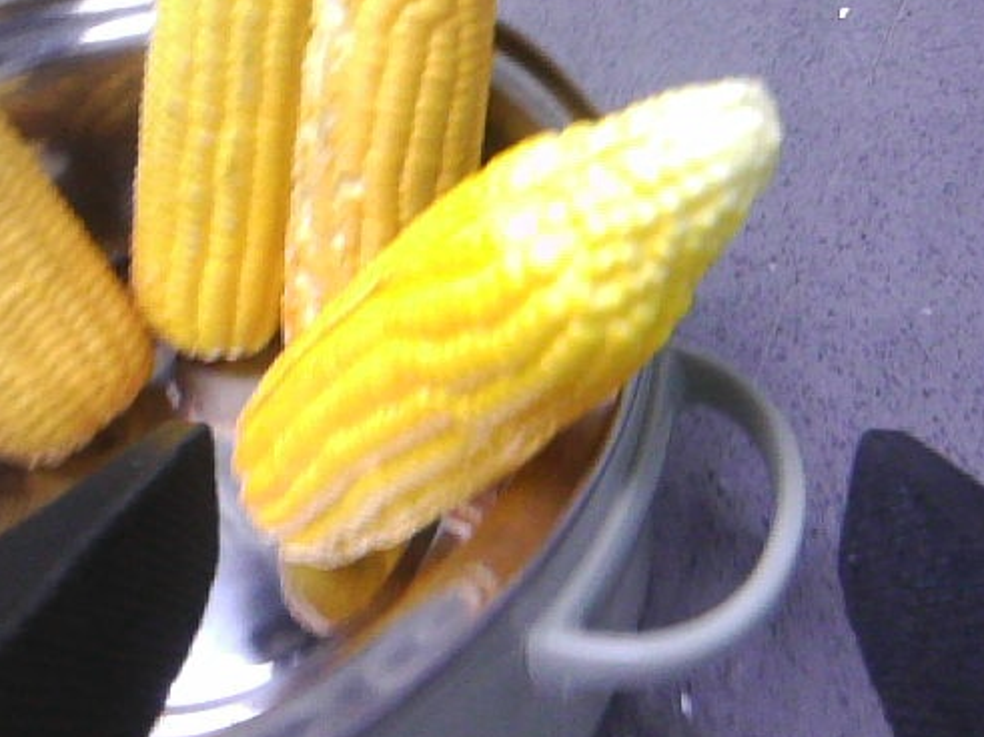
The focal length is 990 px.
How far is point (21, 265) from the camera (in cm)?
24.7
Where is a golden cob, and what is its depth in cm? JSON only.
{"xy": [223, 63], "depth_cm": 25.6}
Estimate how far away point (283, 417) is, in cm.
21.6
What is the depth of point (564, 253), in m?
0.148
